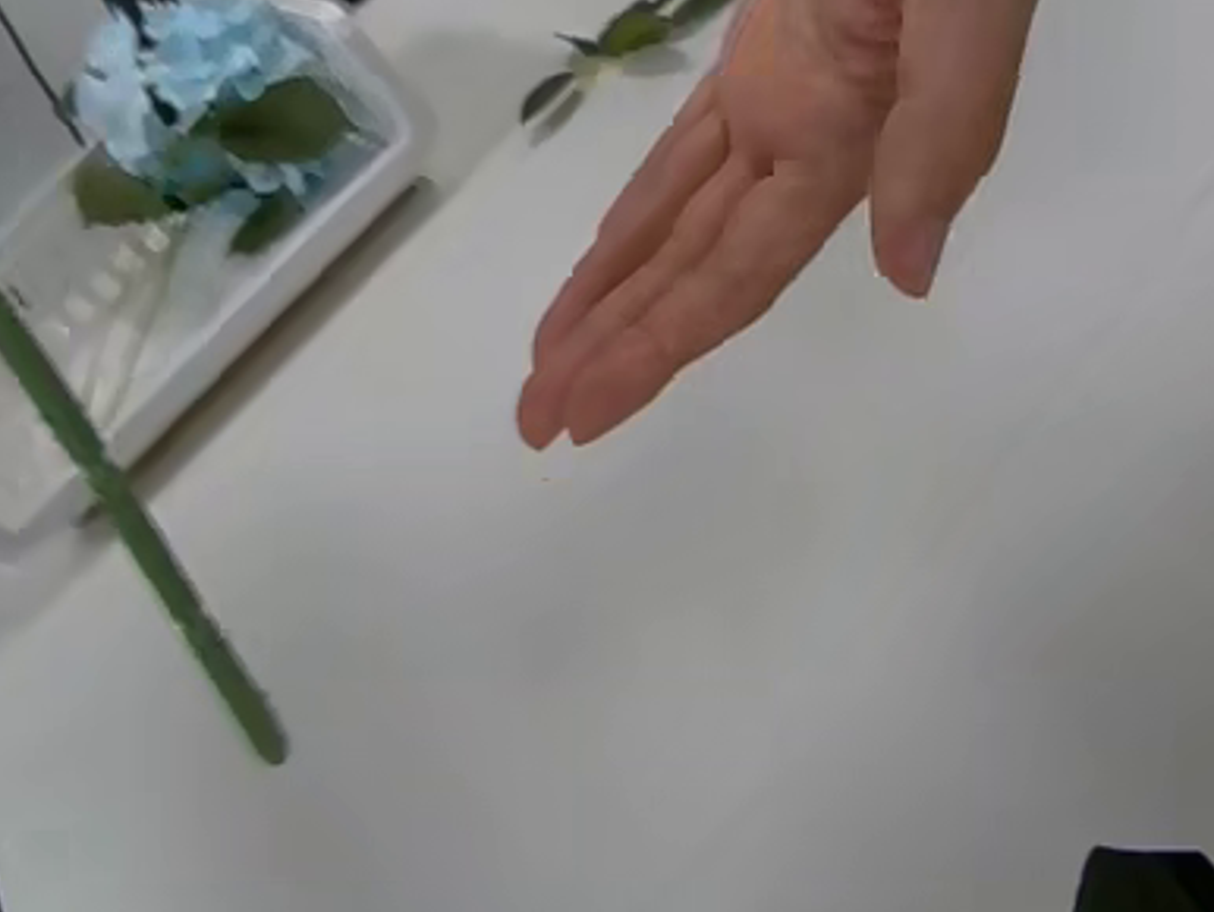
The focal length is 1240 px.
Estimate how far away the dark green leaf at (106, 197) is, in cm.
89.0
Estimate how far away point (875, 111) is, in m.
0.272
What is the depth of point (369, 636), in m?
0.496
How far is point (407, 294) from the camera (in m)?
0.684
